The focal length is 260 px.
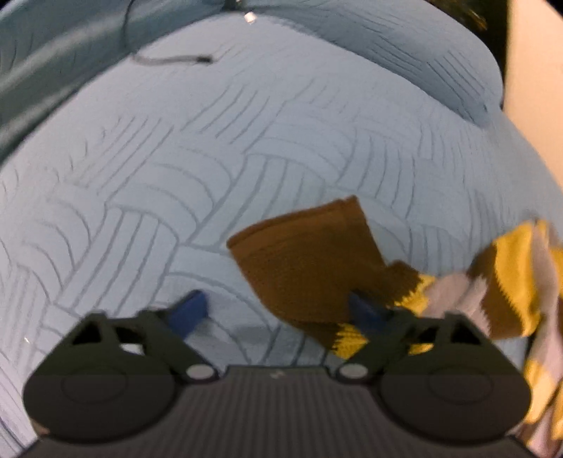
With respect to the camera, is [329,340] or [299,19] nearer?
[329,340]

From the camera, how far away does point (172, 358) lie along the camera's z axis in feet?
0.225

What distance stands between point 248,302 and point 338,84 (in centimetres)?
25.3

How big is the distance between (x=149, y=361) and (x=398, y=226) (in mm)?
176

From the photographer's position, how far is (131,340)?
8.4 centimetres

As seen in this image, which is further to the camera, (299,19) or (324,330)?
(299,19)

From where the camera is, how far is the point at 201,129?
0.684 ft

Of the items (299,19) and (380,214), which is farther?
(299,19)

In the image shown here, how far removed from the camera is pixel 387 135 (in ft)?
0.727

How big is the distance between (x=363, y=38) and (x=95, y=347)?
0.525m

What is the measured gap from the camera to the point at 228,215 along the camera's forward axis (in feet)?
0.602

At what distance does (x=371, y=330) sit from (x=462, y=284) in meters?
0.116

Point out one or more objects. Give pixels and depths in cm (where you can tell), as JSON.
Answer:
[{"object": "light blue quilted bed", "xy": [175, 175], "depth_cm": 18.8}, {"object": "dark cable", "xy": [172, 59]}]

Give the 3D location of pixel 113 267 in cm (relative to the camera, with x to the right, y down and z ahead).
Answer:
(-11.3, 1.5, 15.7)

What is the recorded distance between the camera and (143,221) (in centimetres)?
17.1

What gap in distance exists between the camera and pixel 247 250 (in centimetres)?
17.1

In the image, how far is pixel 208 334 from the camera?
0.154 metres

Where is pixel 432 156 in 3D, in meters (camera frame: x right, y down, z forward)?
(0.154, -0.089, 0.223)
